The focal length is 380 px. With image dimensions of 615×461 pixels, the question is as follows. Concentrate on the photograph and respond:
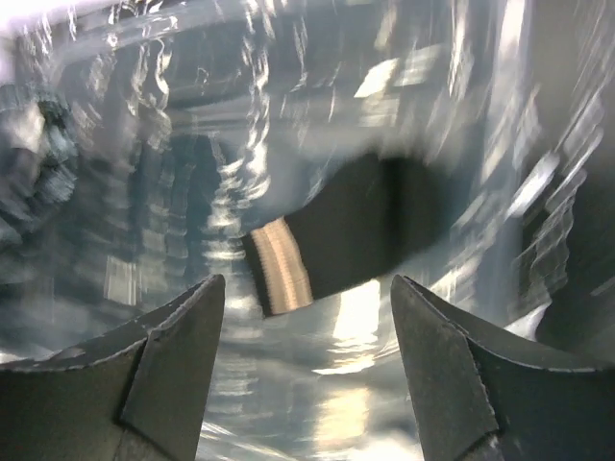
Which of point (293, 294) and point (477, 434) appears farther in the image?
point (293, 294)

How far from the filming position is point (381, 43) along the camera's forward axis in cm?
29.0

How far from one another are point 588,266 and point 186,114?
368 millimetres

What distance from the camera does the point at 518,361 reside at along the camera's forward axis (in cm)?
6.4

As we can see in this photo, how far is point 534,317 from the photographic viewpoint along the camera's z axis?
0.238 metres

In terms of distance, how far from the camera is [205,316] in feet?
0.399

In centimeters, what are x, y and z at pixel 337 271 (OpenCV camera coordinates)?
(2.1, 2.9, 30.2)

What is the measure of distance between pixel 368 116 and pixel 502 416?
26.2 centimetres

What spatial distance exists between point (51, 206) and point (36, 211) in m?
0.017

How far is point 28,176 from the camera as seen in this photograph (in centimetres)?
34.9

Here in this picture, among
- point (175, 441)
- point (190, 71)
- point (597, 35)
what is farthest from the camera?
point (190, 71)

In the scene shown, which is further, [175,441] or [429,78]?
[429,78]

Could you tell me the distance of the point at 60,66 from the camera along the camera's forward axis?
0.506 m

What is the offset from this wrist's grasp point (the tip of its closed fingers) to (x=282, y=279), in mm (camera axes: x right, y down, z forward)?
(-24, 20, 179)

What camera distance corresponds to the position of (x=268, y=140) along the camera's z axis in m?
0.339

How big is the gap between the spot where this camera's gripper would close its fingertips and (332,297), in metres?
0.160

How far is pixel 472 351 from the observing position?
0.248 feet

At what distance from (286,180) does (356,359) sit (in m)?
0.160

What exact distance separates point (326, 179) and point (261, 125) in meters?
0.085

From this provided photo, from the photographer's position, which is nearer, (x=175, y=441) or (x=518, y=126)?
(x=175, y=441)

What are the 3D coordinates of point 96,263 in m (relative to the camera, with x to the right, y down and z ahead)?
(-0.240, 0.032, 0.418)

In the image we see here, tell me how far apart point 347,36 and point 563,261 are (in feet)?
0.758

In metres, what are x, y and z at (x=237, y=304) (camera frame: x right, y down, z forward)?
(-0.068, 0.065, 0.351)

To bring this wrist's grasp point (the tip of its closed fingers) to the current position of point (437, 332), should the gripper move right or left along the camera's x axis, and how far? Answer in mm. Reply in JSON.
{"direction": "right", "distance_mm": 34}

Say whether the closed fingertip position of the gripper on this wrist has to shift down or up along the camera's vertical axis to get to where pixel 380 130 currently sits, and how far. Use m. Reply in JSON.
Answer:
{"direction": "up", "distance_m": 0.100}

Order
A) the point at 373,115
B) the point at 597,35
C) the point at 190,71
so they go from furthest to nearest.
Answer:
the point at 190,71, the point at 373,115, the point at 597,35

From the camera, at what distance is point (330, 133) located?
1.015 ft
